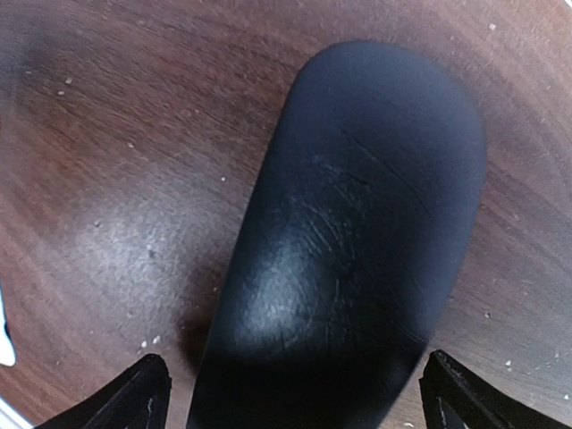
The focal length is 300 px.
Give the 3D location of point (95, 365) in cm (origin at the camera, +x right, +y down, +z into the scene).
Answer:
(-8.8, 6.9, 10.5)

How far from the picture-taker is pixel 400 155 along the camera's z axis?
0.083 meters

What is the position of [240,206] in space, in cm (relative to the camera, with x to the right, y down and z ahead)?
(-1.7, -0.2, 10.2)

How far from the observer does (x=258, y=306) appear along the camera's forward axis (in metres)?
0.080

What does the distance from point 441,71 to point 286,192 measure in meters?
0.082

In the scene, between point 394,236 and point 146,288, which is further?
point 146,288

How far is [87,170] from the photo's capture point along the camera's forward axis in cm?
9.7

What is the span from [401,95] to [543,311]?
0.138m

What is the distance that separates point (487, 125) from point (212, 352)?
13.3 centimetres

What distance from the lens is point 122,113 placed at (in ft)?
0.316

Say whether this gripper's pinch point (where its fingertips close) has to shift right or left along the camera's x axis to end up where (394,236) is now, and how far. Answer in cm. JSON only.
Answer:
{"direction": "right", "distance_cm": 2.8}

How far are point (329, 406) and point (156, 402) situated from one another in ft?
0.189

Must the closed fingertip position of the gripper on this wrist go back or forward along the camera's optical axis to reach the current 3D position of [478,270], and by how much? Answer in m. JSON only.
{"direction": "forward", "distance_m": 0.018}

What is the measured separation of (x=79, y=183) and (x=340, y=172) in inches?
3.81

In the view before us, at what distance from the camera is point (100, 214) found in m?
0.099

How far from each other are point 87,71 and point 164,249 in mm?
79

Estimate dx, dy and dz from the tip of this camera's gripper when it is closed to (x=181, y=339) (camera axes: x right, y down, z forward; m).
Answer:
(-0.044, -0.005, 0.014)

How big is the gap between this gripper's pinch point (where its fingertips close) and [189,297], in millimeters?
47

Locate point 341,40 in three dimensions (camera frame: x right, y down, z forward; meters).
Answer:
(0.019, -0.063, 0.098)

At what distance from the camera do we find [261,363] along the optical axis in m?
0.081

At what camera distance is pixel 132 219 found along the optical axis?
100 mm

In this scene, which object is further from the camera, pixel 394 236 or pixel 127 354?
pixel 127 354

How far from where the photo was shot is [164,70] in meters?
0.096

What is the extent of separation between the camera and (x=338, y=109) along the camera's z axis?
8.2cm
